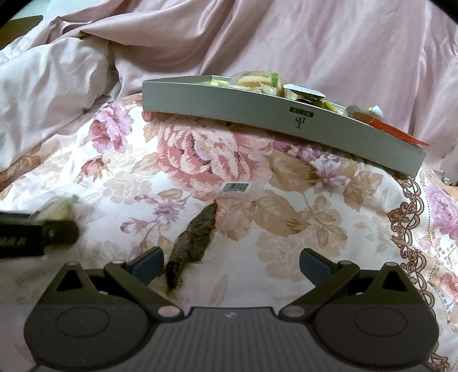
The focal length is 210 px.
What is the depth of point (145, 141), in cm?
25.6
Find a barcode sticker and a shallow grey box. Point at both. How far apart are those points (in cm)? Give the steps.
Barcode sticker: at (229, 186), depth ≈ 22.3 cm
Shallow grey box: at (191, 96), depth ≈ 19.8 cm
Offset in the image plane ≈ 10.1 cm
Depth offset = 22.3 − 19.8 = 2.5 cm
Straight-line distance = √(offset in the image plane² + depth offset²) = √(10.1² + 2.5²) = 10.4 cm
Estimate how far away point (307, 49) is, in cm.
38.5
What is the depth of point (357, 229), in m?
0.195
